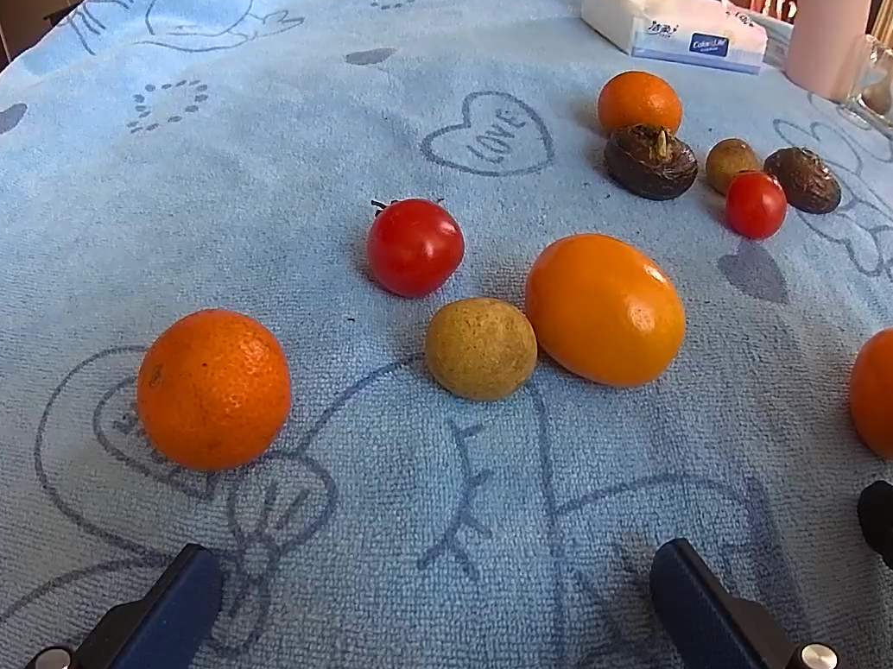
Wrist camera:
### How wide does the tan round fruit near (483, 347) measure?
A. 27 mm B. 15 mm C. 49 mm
A.

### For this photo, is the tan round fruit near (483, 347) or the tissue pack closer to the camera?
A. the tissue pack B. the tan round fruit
B.

